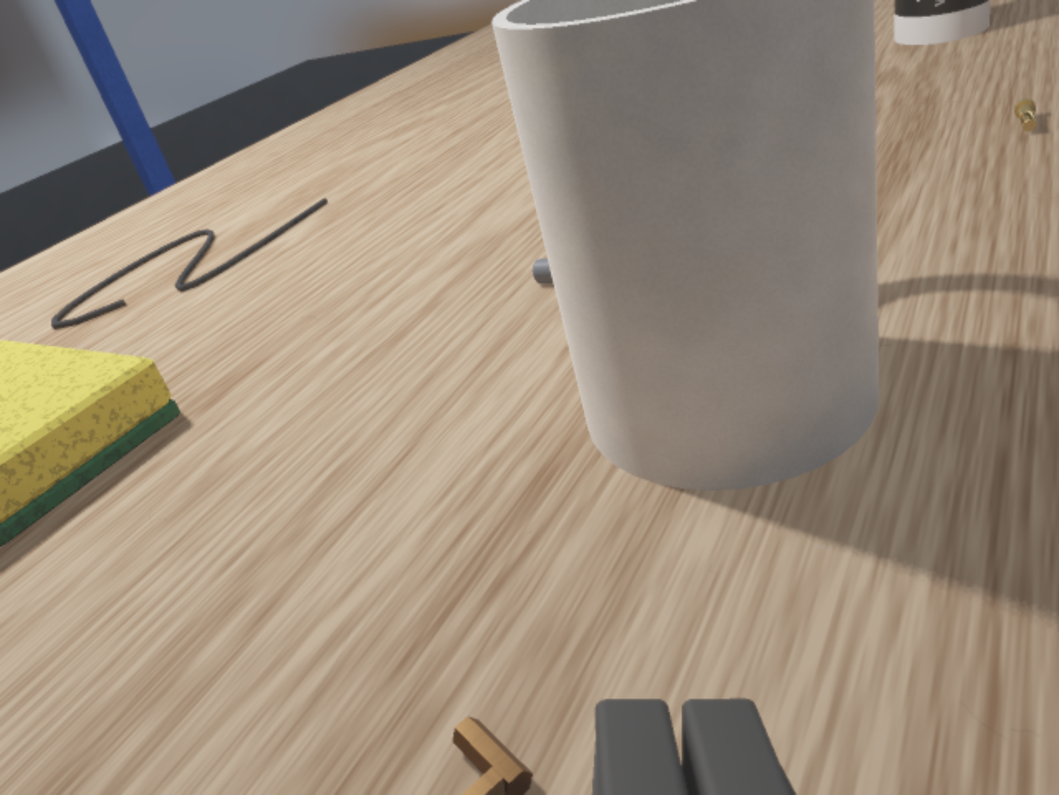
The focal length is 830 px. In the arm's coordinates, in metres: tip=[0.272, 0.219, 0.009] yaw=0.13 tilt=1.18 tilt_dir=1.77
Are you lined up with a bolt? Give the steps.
Bolt: at (1026, 113)
Spot straight below the gripper: below the image
Error right in the image ≈ 0.173 m
Error up in the image ≈ 0.295 m
Image right, in the arm's axes = (cos(yaw), sin(yaw)) = (cos(0.13), sin(0.13)) = (0.992, 0.130)
Image up, in the arm's axes = (-sin(yaw), cos(yaw)) = (-0.130, 0.992)
Move = error right * image right + error up * image up = 0.173 * (0.992, 0.130) + 0.295 * (-0.130, 0.992) = (0.133, 0.315) m
Target = tip + move = (0.272, 0.219) + (0.133, 0.315) = (0.405, 0.534) m
Distance to move = sqrt(0.133^2 + 0.315^2) = 0.342 m
Lined up (within 0.02 m)? 0.342 >= 0.02, so no
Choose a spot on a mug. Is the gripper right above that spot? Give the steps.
Mug: at (707, 224)
Spot straight below the gripper: below the image
Error right in the image ≈ 0.021 m
Error up in the image ≈ 0.101 m
Image right, in the arm's axes = (cos(yaw), sin(yaw)) = (cos(0.13), sin(0.13)) = (0.992, 0.130)
Image up, in the arm's axes = (-sin(yaw), cos(yaw)) = (-0.130, 0.992)
Move = error right * image right + error up * image up = 0.021 * (0.992, 0.130) + 0.101 * (-0.130, 0.992) = (0.008, 0.103) m
Target = tip + move = (0.272, 0.219) + (0.008, 0.103) = (0.280, 0.322) m
Distance to move = sqrt(0.008^2 + 0.103^2) = 0.103 m
Lined up (within 0.02 m)? 0.103 >= 0.02, so no
